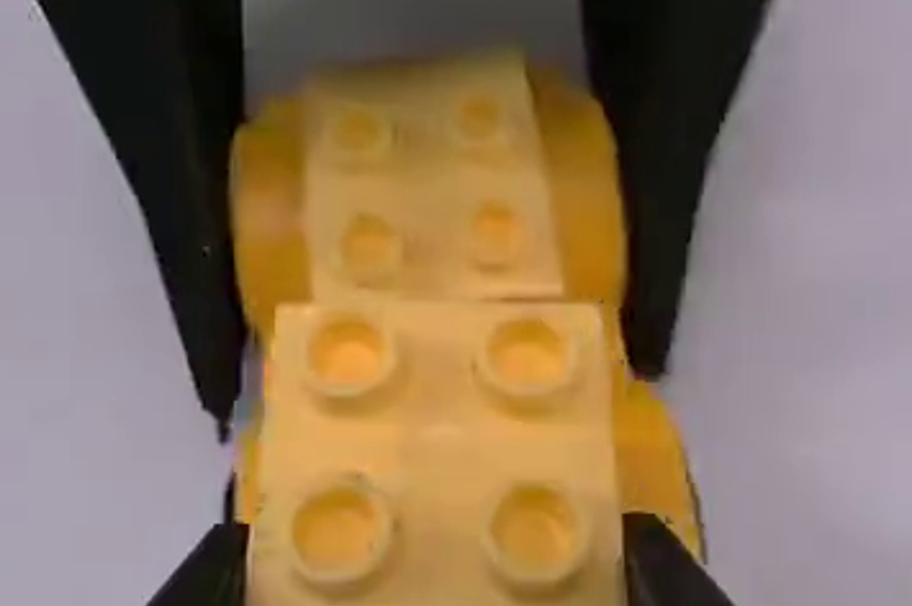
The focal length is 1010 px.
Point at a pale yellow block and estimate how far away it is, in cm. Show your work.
Pixel: (435, 599)
Endpoints: (250, 557), (620, 557)
Apparent span = 620 − 250 = 370 px
Actual span ≈ 3.1 cm
Distance from the camera = focal length × actual span / apparent span = 1010 × 3.1 / 370 = 8.5 cm
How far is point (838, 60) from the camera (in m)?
0.190
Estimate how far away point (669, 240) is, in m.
0.138
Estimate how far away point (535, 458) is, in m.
0.089
